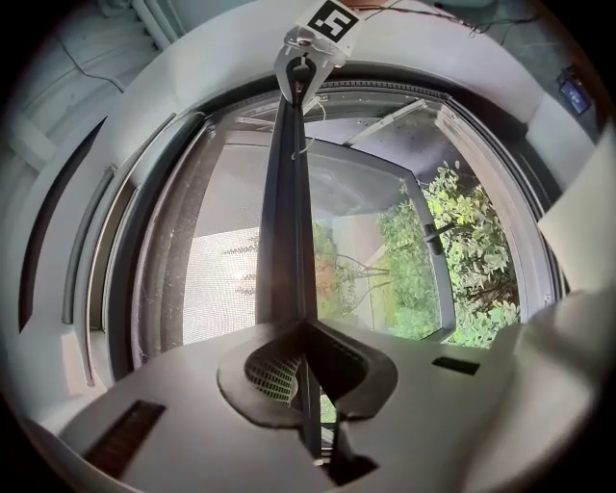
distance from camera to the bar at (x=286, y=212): 13 cm
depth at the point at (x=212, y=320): 23 cm
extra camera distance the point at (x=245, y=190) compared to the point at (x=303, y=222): 22 cm
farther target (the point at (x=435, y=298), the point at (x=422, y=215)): the point at (x=422, y=215)
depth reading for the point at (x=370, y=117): 37 cm
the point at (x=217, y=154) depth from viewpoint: 35 cm
